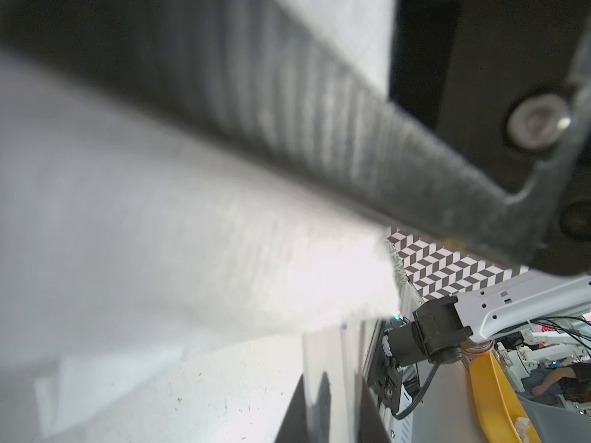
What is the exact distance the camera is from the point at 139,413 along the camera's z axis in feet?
0.590

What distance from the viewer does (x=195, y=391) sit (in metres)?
0.208

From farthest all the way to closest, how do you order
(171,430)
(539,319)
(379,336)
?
(379,336) → (539,319) → (171,430)

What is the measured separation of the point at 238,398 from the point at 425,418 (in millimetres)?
381

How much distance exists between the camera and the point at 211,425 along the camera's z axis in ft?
0.667

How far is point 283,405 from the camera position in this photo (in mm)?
253

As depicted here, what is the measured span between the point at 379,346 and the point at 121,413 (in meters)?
0.368

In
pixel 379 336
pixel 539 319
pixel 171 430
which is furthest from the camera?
pixel 379 336

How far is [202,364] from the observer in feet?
0.733

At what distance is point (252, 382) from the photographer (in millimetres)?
244

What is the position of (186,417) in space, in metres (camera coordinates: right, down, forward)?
(-0.084, 0.145, 0.196)

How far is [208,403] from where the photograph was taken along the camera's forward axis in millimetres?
210

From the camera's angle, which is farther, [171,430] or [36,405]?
[171,430]

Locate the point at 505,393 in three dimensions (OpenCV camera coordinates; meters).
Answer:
(0.602, 0.463, 0.632)

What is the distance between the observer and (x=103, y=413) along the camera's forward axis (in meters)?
0.169

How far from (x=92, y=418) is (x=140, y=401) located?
0.086 feet

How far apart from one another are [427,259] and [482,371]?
0.990 ft

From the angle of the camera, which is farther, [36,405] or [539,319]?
[539,319]

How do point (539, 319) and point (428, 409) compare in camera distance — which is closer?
point (539, 319)

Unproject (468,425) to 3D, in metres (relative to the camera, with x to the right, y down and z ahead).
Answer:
(0.395, 0.436, 0.506)

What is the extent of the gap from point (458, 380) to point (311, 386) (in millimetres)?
734

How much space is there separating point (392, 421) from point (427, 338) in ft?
0.417

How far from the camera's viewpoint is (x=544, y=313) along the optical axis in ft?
0.990
